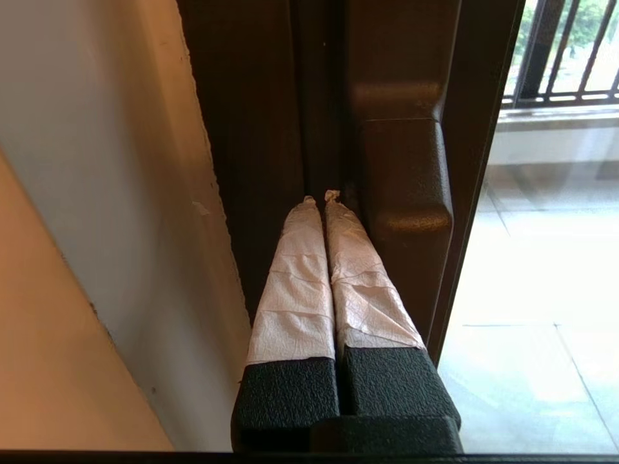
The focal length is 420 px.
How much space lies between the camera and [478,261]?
1.58 metres

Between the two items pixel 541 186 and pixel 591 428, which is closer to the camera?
pixel 591 428

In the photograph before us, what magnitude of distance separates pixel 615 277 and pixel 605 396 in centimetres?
49.5

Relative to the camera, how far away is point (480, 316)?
1.41 m

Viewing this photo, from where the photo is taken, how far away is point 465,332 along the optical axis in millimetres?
1361

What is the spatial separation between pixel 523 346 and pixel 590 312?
0.904ft

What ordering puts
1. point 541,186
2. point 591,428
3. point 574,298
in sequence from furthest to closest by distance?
point 541,186 > point 574,298 > point 591,428

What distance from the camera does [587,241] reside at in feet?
5.32

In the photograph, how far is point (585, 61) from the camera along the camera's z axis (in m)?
1.70

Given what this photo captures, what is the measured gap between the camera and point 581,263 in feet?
5.07

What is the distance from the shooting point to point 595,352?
1.28 m

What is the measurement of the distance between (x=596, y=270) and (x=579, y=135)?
58.8 centimetres

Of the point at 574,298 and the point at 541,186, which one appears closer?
the point at 574,298

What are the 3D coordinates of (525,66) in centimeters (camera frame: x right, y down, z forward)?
(86.5, -66.4, 172.4)

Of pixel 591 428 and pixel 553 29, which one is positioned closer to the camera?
pixel 591 428

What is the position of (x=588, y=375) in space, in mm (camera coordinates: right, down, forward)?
(800, 413, 1231)

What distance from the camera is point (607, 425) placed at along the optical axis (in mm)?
1121

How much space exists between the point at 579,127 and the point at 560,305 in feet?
2.57

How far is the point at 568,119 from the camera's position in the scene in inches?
69.27

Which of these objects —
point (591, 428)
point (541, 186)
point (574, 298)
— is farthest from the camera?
point (541, 186)

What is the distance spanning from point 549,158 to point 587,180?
0.21 metres

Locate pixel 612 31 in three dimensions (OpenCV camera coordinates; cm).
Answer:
(113.3, -75.2, 162.7)

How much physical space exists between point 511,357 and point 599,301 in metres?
0.40
